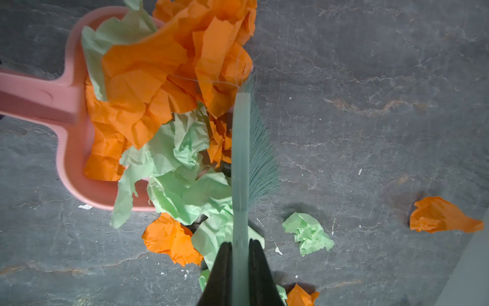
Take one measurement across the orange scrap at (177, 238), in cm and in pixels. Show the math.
Physical size ≈ 3.3 cm
Opposite edges: (167, 254), (186, 228)
Apparent size = √((186 − 167)² + (254 − 228)²) = 32 px
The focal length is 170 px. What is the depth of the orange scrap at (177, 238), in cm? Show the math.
Depth = focal length × physical size ÷ apparent size = 170 × 3.3 ÷ 32 = 17.5 cm
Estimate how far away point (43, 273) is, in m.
0.17
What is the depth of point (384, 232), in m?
0.27
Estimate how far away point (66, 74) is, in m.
0.10
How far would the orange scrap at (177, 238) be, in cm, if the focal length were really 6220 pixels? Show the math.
Depth = focal length × physical size ÷ apparent size = 6220 × 3.3 ÷ 32 = 641.4 cm
